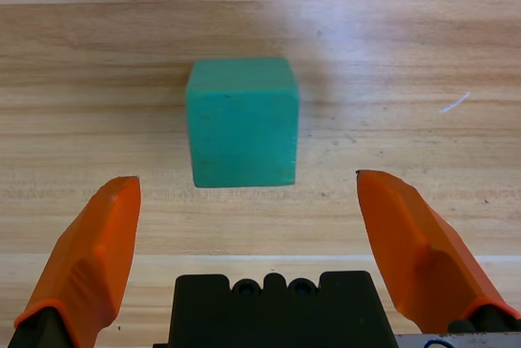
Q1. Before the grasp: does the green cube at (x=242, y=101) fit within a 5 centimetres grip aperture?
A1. yes

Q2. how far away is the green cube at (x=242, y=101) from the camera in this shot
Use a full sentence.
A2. The green cube at (x=242, y=101) lies at roughly 0.130 metres from the camera.

